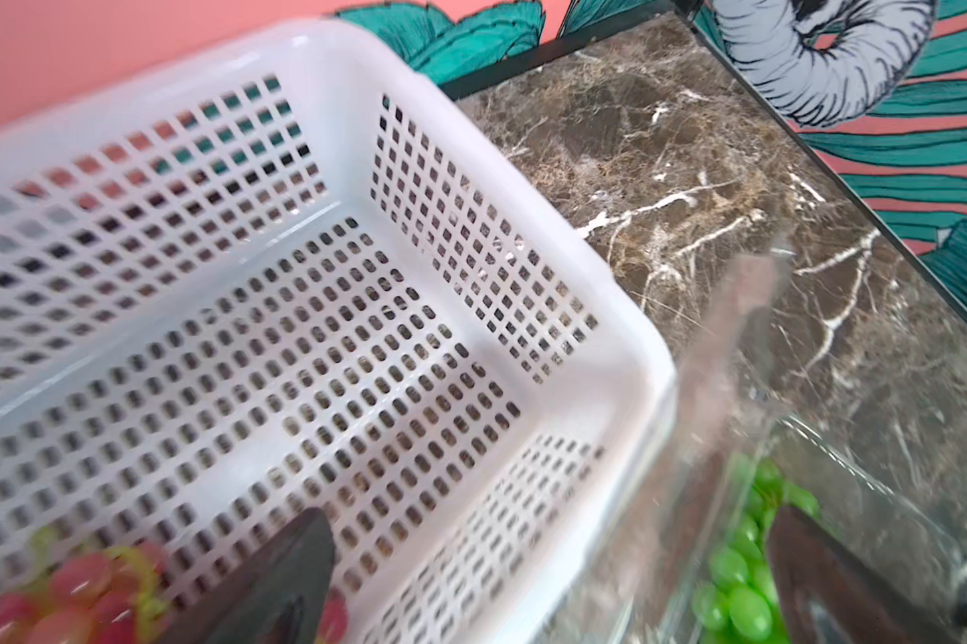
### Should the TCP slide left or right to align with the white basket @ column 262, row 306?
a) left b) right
a

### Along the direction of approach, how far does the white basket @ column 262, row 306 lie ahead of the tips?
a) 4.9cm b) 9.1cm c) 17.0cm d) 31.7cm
c

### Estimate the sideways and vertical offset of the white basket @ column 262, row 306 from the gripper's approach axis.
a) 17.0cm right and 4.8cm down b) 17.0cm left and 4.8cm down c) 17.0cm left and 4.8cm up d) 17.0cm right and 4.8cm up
b

